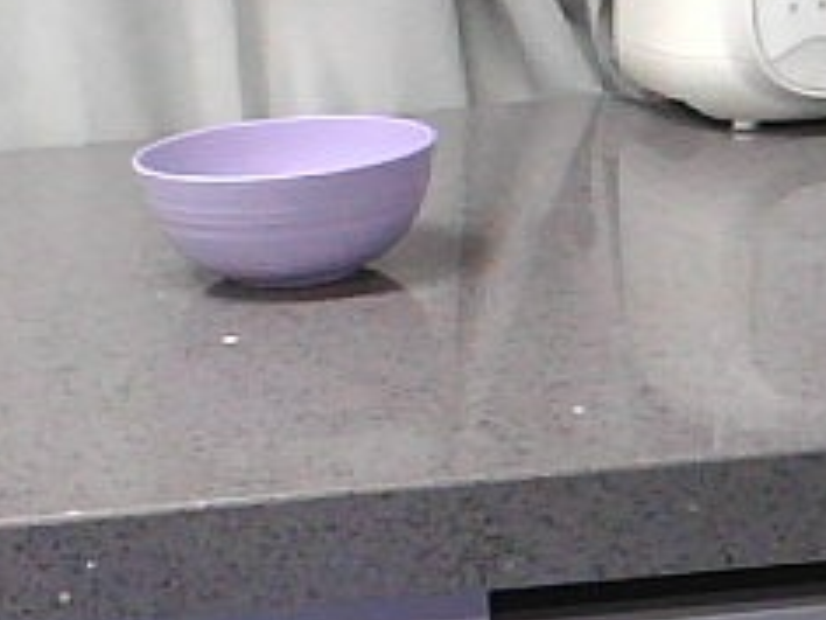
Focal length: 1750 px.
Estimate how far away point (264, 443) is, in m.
0.590
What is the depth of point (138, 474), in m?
0.575
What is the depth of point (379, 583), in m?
0.556
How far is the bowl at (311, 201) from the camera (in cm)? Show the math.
Actual size ~ 11.6 cm
Endpoints: (148, 201), (421, 201)
Size in the image = 421 - 148 = 273 px
Distance = focal length * actual size / size in the image = 1750 * 11.6 / 273 = 74.4 cm
